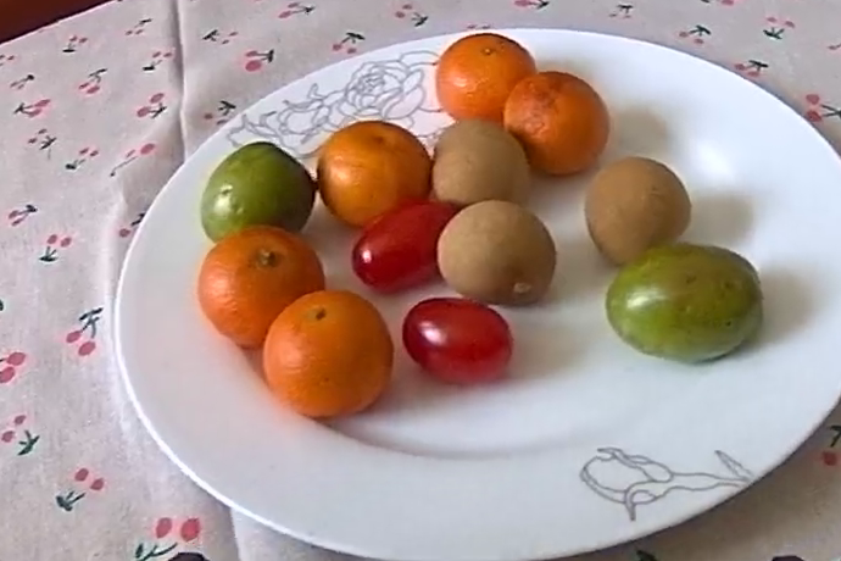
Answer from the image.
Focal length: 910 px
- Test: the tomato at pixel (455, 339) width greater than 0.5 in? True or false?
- true
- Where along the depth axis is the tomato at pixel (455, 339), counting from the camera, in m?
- 0.206 m
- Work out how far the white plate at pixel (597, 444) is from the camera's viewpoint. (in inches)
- 7.7 in
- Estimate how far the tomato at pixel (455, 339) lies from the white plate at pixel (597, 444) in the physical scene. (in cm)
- 4.0 cm
